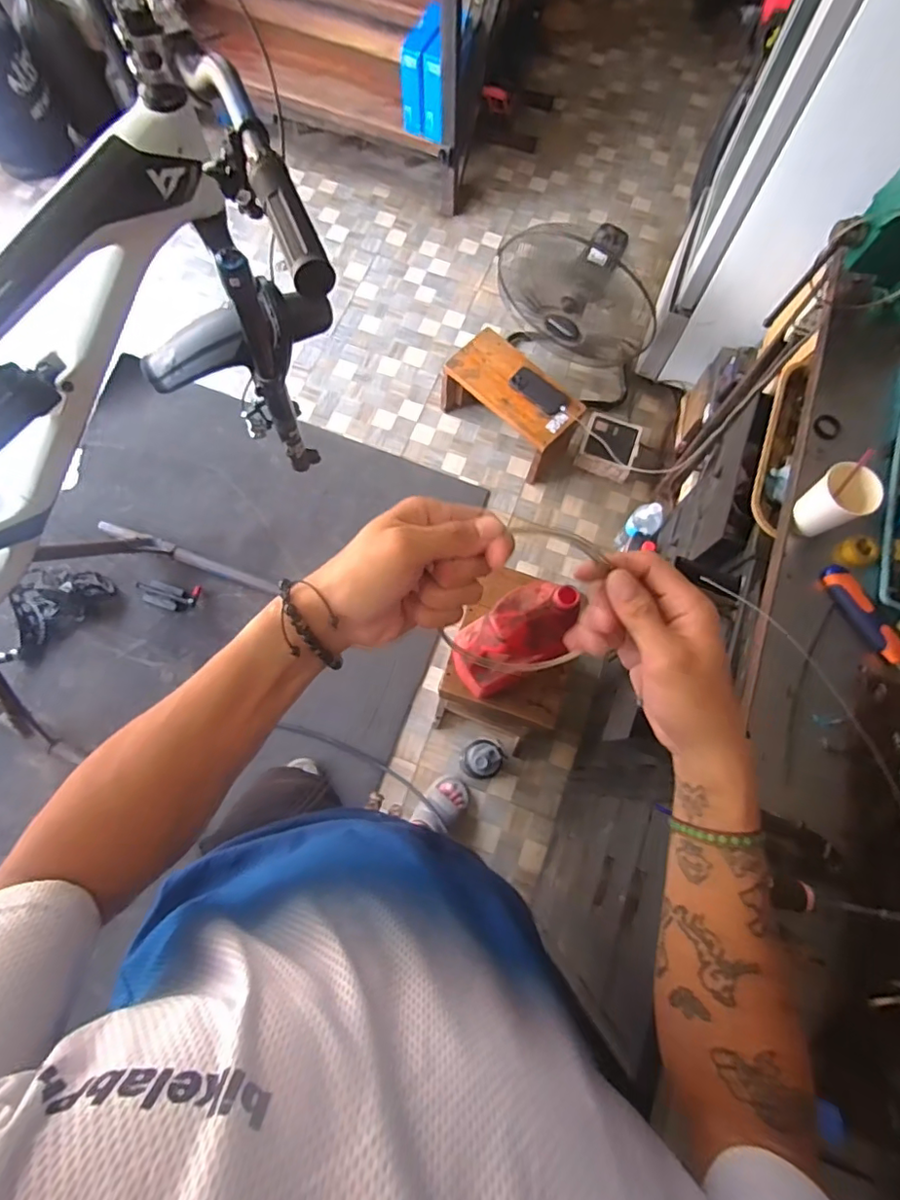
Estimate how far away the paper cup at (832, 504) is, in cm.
70.2
